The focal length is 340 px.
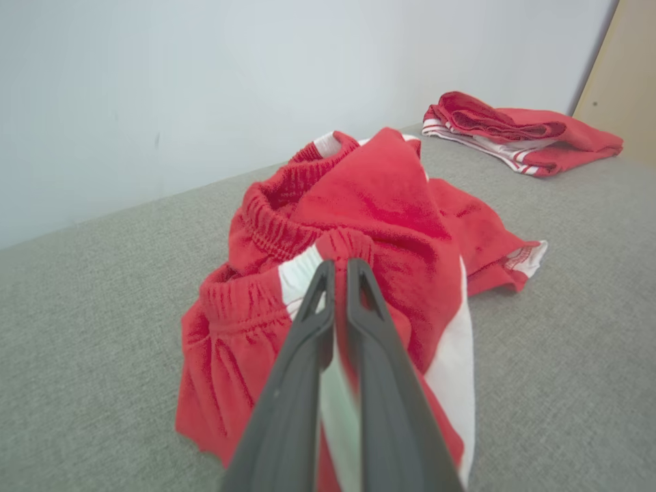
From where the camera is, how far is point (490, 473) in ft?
0.41

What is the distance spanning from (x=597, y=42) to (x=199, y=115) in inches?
48.75

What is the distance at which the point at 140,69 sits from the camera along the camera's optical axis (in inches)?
14.68

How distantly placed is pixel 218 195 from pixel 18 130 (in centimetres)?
24.5

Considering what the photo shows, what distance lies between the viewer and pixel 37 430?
125mm

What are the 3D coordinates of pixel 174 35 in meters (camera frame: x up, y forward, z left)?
(0.235, 0.375, 0.171)

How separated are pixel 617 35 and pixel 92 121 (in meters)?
1.42

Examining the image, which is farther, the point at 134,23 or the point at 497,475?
the point at 134,23

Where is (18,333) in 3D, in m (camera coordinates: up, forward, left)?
(-0.043, 0.160, 0.153)

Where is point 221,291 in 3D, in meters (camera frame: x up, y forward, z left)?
(-0.018, 0.134, 0.043)

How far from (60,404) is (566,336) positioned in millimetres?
253

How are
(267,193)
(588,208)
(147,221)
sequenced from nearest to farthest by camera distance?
(267,193) < (147,221) < (588,208)

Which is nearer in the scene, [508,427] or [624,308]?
[508,427]

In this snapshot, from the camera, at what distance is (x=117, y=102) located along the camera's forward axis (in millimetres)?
375

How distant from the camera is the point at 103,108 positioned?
1.212 ft

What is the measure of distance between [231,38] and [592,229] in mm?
440

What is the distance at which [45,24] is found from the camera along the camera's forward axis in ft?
1.02

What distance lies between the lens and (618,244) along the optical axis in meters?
0.26

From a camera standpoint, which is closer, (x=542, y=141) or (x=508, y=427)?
(x=508, y=427)

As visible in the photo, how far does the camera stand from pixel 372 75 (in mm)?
557

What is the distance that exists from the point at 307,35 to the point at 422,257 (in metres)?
0.44

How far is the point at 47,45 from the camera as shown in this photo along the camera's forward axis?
319mm

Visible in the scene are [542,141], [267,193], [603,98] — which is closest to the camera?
[267,193]
